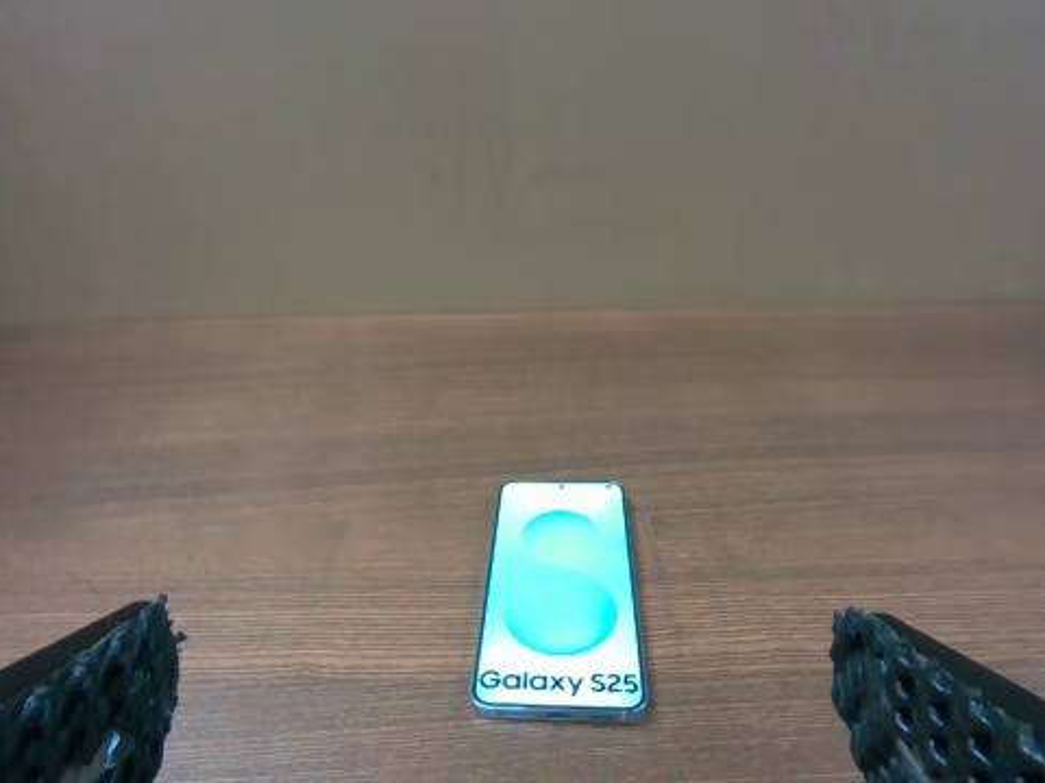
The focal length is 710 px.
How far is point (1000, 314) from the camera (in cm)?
60.4
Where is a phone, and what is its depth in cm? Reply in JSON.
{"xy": [558, 655], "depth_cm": 29.3}
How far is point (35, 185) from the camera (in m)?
0.563
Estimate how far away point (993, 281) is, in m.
0.629
